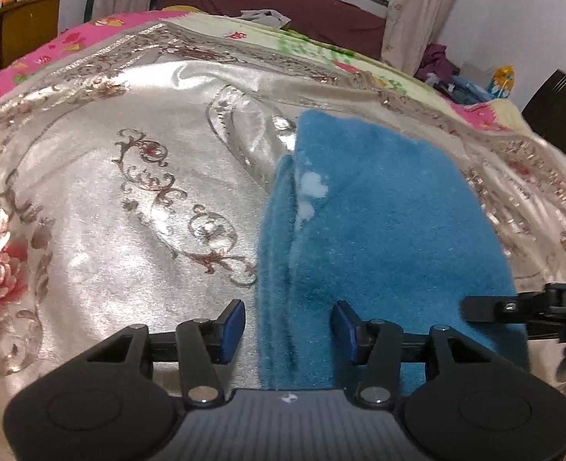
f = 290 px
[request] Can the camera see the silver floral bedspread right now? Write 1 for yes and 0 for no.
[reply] 1
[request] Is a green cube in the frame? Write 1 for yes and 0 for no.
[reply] 0
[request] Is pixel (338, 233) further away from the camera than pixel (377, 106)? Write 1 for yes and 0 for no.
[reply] 0
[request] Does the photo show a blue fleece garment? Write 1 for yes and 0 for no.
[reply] 1
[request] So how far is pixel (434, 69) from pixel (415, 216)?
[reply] A straight line from pixel (434, 69) to pixel (415, 216) would be 198.9 cm long.
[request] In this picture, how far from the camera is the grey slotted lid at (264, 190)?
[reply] I can't answer that: there isn't a grey slotted lid in the photo.
